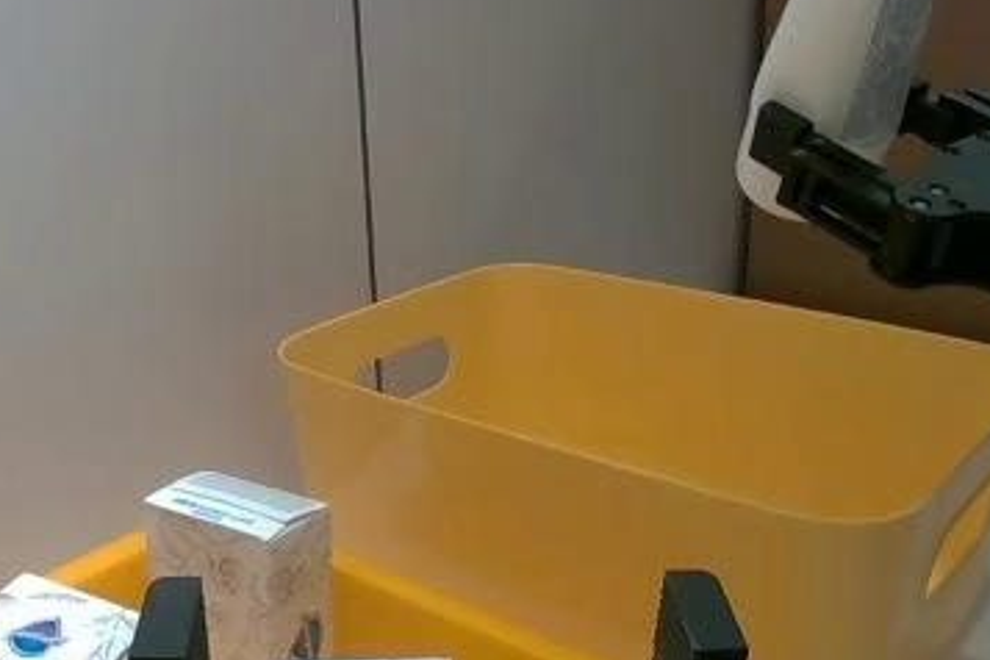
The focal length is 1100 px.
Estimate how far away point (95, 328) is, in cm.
48.6
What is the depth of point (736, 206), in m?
0.917
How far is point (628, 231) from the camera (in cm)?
80.1
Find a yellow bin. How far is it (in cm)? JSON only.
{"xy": [605, 400], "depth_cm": 62.2}
